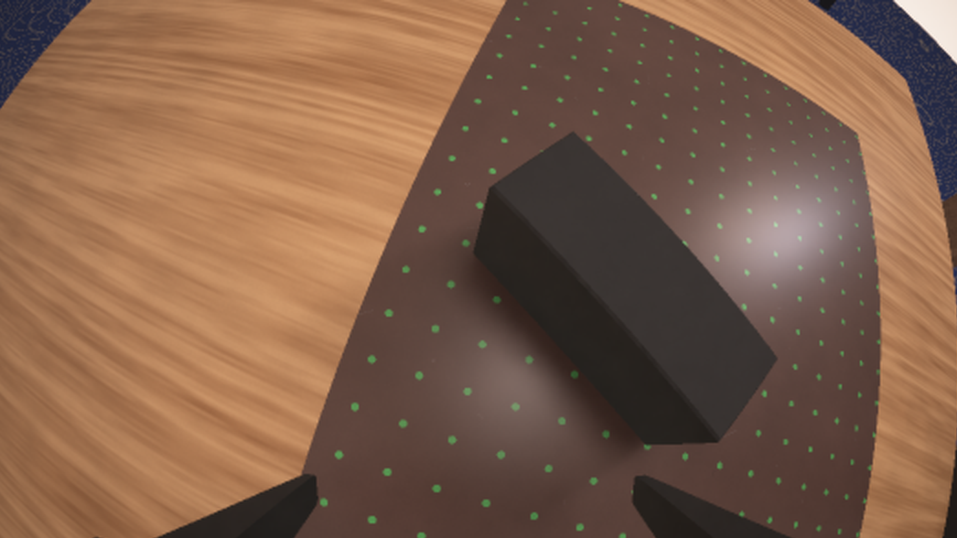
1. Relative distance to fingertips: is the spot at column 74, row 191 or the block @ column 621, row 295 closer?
The block @ column 621, row 295
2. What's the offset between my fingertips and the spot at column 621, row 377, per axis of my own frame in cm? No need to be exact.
5 centimetres to the right, then 3 centimetres up, then 3 centimetres forward
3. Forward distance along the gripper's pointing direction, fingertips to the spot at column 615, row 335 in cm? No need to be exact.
1 centimetre
